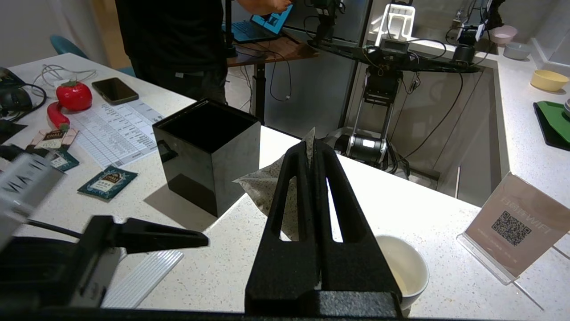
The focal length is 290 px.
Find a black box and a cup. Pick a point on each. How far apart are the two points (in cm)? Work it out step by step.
Black box: pixel (207, 153), depth ≈ 43.2 cm
Cup: pixel (403, 266), depth ≈ 39.7 cm
Offset in the image plane ≈ 32.6 cm
Depth offset = 43.2 − 39.7 = 3.5 cm
Total distance = √(offset in the image plane² + depth offset²) = √(32.6² + 3.5²) = 32.8 cm
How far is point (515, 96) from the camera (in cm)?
101.4
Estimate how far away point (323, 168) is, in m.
0.11
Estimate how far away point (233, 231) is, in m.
0.52
